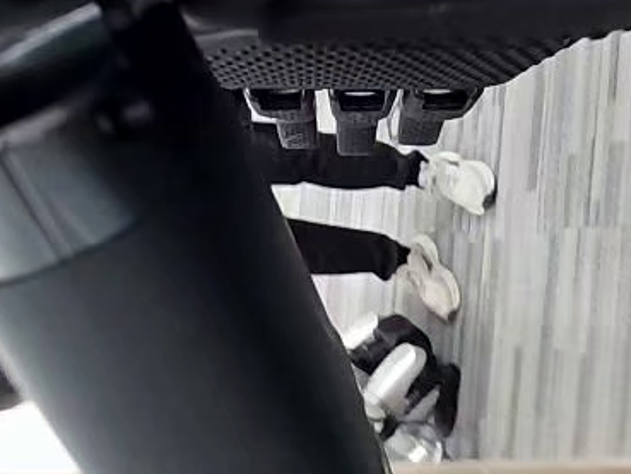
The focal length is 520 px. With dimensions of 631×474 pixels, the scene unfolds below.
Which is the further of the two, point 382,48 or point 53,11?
point 382,48

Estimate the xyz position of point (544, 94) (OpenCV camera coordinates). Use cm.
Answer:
(50.3, -31.3, 111.7)

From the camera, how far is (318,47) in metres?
0.063

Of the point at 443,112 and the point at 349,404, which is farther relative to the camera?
the point at 443,112

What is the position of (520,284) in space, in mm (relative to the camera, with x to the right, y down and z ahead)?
(453, 104, 1136)

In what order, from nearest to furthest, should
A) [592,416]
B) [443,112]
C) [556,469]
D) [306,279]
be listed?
1. [306,279]
2. [443,112]
3. [556,469]
4. [592,416]

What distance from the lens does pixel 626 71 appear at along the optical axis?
954 mm

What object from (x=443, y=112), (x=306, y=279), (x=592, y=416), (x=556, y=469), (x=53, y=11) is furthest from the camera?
(x=592, y=416)

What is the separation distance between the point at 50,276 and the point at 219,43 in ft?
0.108

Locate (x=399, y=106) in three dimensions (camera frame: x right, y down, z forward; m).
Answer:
(0.024, -0.038, 0.147)

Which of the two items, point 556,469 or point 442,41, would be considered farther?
point 556,469

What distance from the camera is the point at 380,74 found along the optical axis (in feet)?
0.266

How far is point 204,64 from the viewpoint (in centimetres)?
5.3

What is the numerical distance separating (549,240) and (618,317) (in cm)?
20.5

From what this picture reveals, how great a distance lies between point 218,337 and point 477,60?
0.053m

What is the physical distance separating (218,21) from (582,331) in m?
1.095

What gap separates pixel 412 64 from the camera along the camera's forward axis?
75 millimetres

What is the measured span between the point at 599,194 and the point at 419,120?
0.986m

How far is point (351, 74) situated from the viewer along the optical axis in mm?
82

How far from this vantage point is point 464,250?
4.179 ft

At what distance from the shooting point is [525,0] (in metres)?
0.053

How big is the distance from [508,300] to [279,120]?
3.714ft

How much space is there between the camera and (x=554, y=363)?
104.4cm
